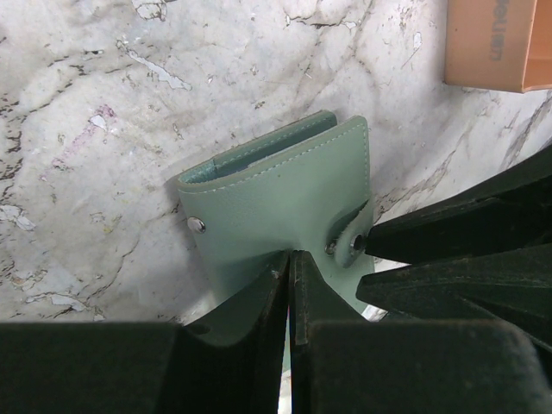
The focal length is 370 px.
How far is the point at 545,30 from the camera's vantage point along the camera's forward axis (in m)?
0.199

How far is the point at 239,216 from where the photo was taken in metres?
0.128

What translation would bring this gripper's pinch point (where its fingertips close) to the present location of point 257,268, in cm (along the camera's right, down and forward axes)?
(-1.3, 0.3, -0.8)

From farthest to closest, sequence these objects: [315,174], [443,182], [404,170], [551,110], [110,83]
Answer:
[551,110] → [443,182] → [404,170] → [315,174] → [110,83]

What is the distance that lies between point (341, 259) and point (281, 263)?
5.0 cm

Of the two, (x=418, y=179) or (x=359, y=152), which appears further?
(x=418, y=179)

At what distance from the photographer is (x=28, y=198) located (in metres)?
0.105

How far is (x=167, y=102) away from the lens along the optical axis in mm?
119

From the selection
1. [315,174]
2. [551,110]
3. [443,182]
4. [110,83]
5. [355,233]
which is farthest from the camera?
[551,110]

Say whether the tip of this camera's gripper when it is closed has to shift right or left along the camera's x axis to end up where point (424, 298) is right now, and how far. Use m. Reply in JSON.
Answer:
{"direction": "right", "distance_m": 0.050}

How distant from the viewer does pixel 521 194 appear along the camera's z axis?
12.5 centimetres

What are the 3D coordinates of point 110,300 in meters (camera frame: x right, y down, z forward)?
(-0.055, 0.031, 0.129)

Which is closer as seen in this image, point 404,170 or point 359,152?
point 359,152

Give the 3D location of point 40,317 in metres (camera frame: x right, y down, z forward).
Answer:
(-0.070, 0.033, 0.117)

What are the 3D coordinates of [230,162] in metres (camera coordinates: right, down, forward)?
(-0.016, -0.016, 0.136)

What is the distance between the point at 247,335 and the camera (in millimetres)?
68

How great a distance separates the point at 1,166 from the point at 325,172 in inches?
3.87

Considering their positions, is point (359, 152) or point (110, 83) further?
point (359, 152)

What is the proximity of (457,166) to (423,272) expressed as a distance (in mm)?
144

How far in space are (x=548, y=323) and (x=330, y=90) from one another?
0.121 meters

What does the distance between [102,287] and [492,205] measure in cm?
13.9

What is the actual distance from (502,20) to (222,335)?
189 mm

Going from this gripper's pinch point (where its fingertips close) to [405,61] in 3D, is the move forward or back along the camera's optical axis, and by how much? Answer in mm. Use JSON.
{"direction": "forward", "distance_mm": 31}

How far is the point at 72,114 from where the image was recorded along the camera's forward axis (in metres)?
0.105

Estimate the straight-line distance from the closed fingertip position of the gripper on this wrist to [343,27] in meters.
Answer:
0.096

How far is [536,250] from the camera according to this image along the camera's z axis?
110mm

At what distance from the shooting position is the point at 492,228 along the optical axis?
13.2 cm
